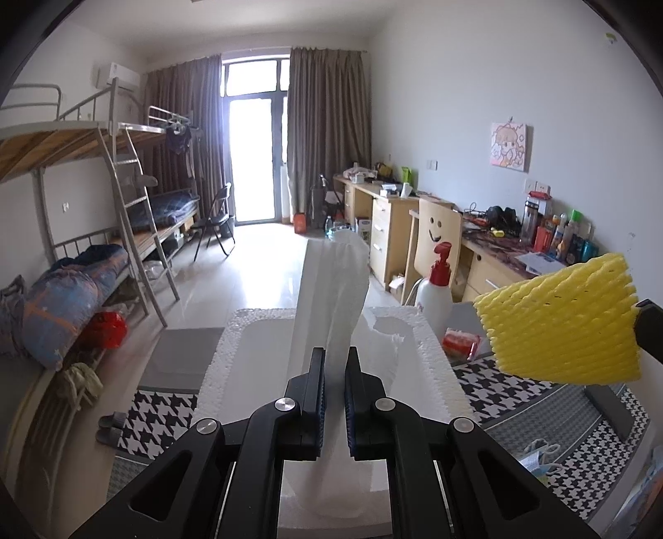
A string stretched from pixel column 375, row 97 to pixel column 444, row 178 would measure 2.01 m.
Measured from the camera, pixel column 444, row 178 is 1.85 m away.
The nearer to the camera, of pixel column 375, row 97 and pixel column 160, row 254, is pixel column 160, row 254.
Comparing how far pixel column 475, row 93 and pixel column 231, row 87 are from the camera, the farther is pixel column 231, row 87.
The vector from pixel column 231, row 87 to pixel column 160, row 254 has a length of 2.81 m.
